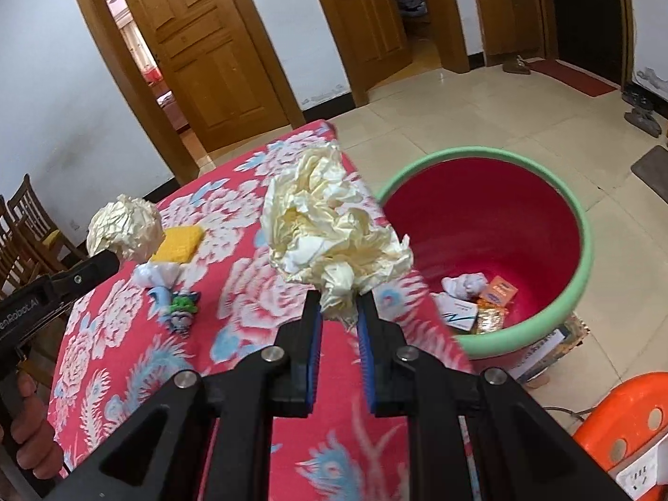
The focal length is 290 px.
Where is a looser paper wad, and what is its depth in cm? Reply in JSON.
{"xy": [331, 223], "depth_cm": 11.7}
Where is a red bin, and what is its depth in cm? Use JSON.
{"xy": [487, 237], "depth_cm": 39.2}
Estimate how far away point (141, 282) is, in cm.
29.7
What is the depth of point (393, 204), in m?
0.34
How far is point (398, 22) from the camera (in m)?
2.01
